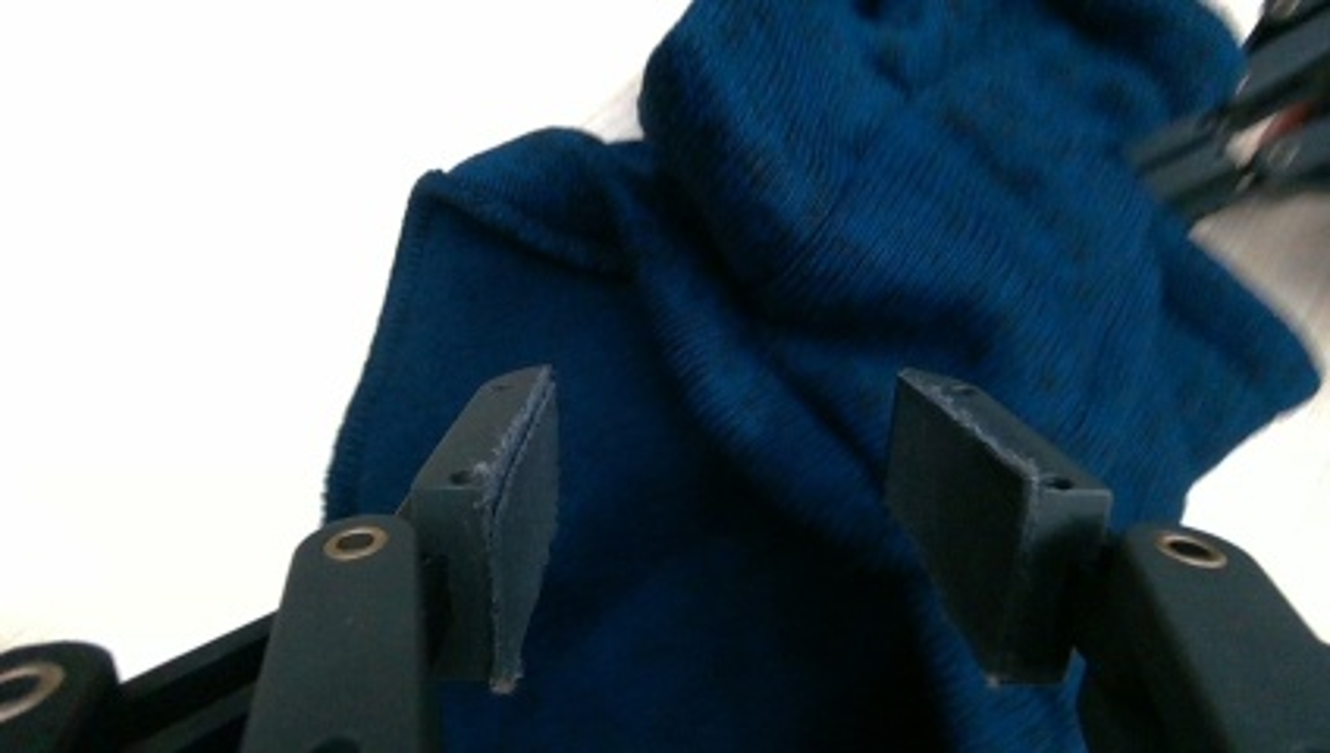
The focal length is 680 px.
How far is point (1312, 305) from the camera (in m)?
0.234
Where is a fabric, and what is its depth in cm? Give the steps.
Location: (873, 211)
Edges: (365, 374), (1312, 374)
Span in the image = 1312 - 365 = 947 px
Physical span ≈ 25.8 cm
Distance from the camera = focal length · physical span / span in the image = 680 · 25.8 / 947 = 18.5 cm
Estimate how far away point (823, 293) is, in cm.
17.2
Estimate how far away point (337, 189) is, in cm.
21.0
